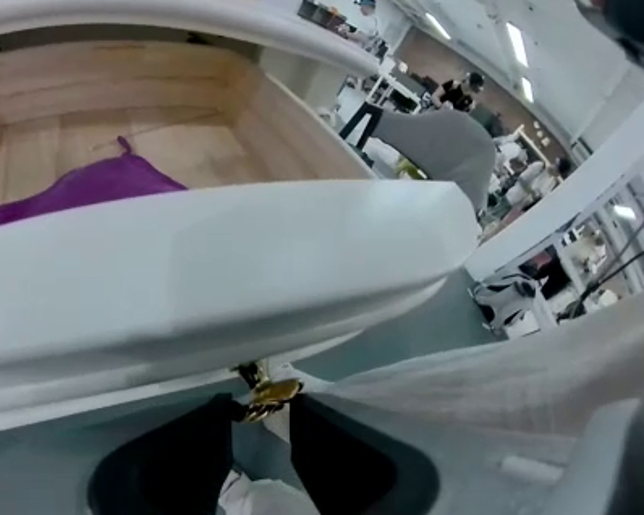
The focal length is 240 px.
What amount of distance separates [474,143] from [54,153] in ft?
3.65

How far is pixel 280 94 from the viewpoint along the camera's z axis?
0.706 feet

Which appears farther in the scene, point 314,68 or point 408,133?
point 408,133

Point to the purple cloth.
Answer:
(76,196)

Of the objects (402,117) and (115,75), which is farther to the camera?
(402,117)

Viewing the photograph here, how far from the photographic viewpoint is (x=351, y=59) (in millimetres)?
257

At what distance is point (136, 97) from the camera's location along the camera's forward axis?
0.20m

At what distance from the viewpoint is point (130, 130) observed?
18.8 cm

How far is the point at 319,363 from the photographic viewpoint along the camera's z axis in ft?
2.97

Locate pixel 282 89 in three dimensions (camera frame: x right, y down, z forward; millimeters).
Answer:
(-31, -163, 212)

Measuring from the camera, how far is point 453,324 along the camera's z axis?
63.22 inches

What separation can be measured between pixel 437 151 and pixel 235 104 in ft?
2.88

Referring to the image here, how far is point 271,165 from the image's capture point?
0.24 m

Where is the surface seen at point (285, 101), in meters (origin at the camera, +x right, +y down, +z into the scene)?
(-0.029, -0.150, 0.213)

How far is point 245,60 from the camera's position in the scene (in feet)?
0.76

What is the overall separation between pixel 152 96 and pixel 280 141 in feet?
0.55

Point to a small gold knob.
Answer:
(269, 392)

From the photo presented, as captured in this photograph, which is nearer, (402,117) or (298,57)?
(298,57)

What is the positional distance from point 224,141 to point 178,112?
0.236 ft
